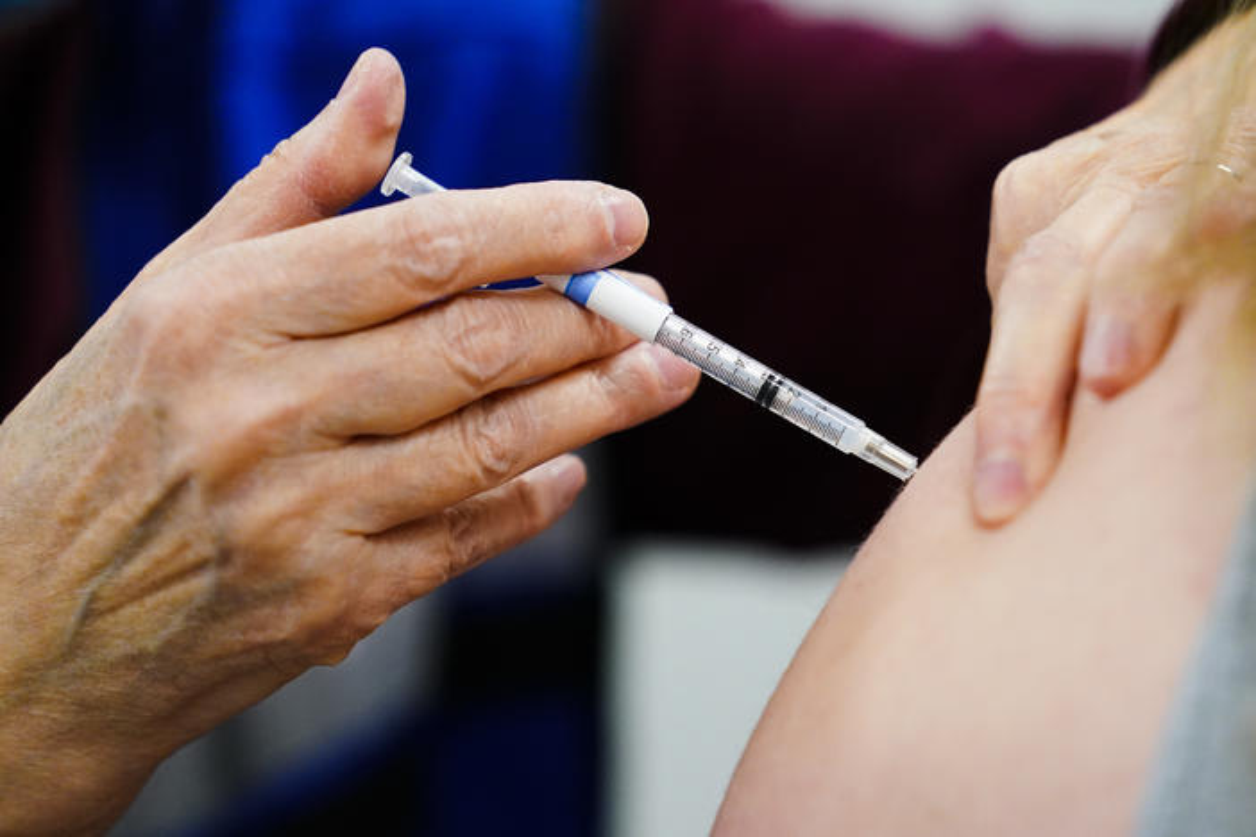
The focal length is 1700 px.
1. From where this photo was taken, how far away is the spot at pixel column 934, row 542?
Roughly 27.7 cm from the viewpoint.
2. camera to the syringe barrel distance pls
That's 33.8 cm.
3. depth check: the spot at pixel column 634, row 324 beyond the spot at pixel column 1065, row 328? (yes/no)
Yes
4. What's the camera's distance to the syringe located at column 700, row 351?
I'd estimate 33.0 cm.
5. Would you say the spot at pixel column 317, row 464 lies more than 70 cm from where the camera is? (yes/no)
No
